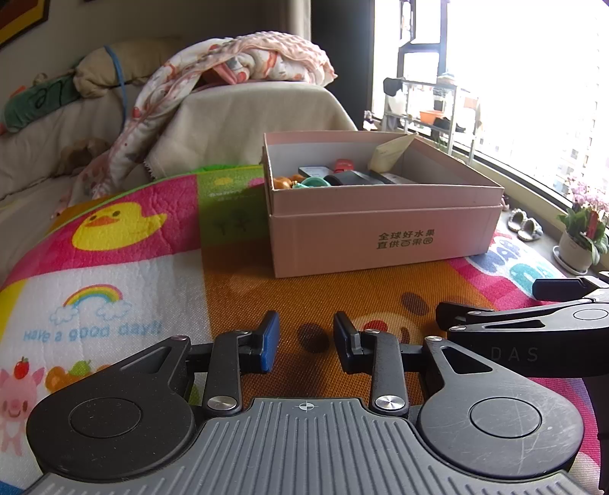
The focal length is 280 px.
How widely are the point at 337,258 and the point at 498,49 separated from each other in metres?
2.569

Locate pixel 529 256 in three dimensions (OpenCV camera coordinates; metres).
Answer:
(0.236, 0.005, 0.231)

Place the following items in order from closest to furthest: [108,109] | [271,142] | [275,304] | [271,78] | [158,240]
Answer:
[275,304], [158,240], [271,142], [271,78], [108,109]

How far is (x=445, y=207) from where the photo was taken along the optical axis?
0.193 metres

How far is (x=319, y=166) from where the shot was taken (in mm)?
350

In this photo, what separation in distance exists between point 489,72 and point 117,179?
8.529 feet

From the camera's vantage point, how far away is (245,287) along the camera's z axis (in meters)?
0.196

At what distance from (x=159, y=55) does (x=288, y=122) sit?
0.752 meters

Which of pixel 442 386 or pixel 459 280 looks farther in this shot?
pixel 459 280

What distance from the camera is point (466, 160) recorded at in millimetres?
1947

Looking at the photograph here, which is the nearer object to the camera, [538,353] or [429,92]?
[538,353]

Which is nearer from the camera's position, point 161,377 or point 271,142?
point 161,377

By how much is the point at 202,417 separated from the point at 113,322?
14.7 centimetres

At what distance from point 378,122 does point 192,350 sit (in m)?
3.479

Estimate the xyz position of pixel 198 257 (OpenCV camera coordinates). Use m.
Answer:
(-0.088, 0.005, 0.225)

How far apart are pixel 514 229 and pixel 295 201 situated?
1714 millimetres

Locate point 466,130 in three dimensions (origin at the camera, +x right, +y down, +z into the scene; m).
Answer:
(1.240, -0.927, 1.794)

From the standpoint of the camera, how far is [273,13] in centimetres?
62.5

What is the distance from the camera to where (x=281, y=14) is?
22.79 inches

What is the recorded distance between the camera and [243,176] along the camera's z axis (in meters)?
0.377

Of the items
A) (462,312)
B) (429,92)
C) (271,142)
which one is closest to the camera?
(462,312)

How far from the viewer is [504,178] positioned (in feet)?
5.390

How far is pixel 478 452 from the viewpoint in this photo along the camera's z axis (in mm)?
39
